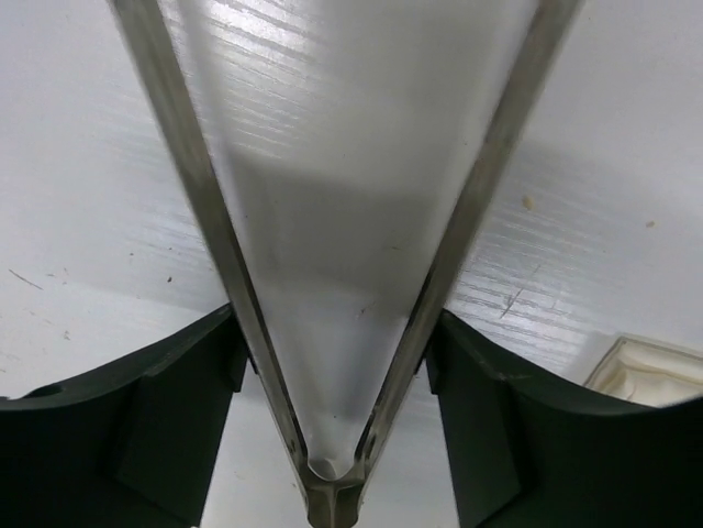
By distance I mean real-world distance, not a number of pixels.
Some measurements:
From the spot at column 141, row 119 to the spot at column 41, row 90 it is 2.8 centimeters.
Measured from the camera, the spot at column 41, row 90 is 11.8 centimeters away.
From the viewpoint of this photo, the spot at column 680, row 254 is 13.8 centimeters away.
Measured from the camera, the farther of the spot at column 408, row 224 and the spot at column 539, row 430 is the spot at column 408, row 224.
The picture puts the spot at column 141, row 119 at a depth of 12.1 centimeters.
For the spot at column 648, row 255 versus the spot at column 126, row 426, the deeper object is the spot at column 648, row 255.
